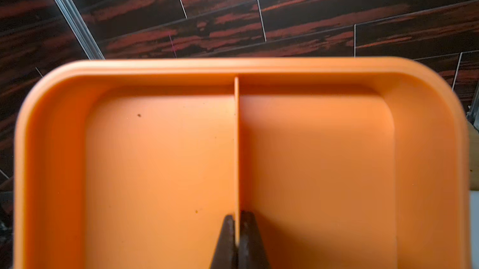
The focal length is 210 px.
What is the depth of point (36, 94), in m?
0.082
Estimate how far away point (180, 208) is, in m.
0.104
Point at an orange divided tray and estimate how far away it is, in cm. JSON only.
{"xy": [327, 144], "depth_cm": 10.3}
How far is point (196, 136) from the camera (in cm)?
10.4
